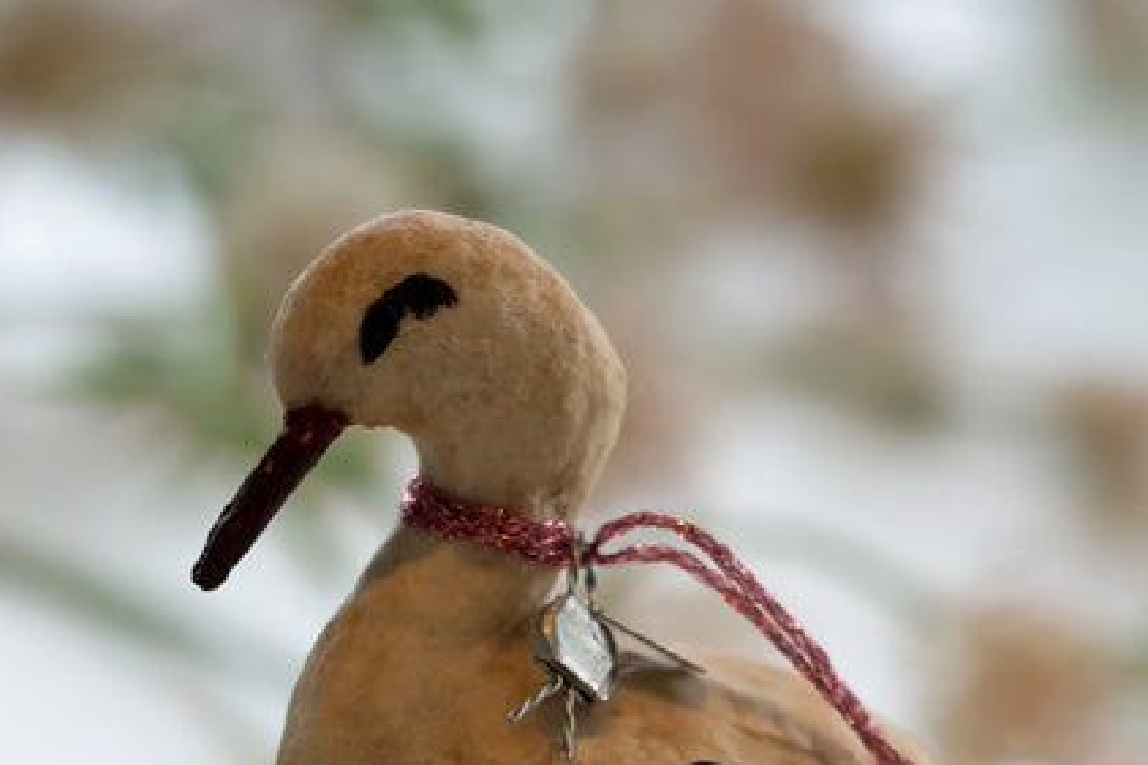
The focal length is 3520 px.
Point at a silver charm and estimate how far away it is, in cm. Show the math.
Location: (580, 654)
Endpoints: (567, 758), (591, 573)
Size in pixels = sqrt((591 - 567)^2 + (758 - 573)^2) = 187 px
Real size ≈ 1.5 cm
Depth = focal length * real size / size in pixels = 3520 * 1.5 / 187 = 28.2 cm
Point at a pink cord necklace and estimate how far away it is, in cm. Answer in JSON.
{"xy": [787, 641], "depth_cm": 29.8}
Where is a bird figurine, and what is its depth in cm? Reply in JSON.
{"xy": [597, 711], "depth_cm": 28.4}
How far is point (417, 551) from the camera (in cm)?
29.0
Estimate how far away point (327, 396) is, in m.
0.280
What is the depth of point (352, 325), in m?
0.277
